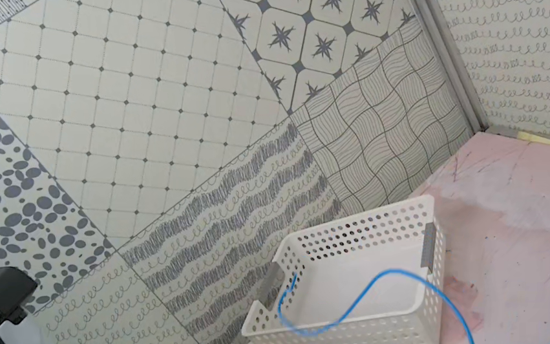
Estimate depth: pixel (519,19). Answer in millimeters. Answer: About 640 millimeters.
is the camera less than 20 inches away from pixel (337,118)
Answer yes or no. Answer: No
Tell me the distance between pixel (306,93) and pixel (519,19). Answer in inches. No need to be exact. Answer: Roughly 14 inches in a straight line.
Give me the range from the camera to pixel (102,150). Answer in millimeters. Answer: It's about 688 millimeters away.
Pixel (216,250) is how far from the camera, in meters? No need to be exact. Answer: Estimated at 0.78 meters.
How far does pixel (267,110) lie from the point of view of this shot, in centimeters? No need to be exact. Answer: About 75 centimeters.
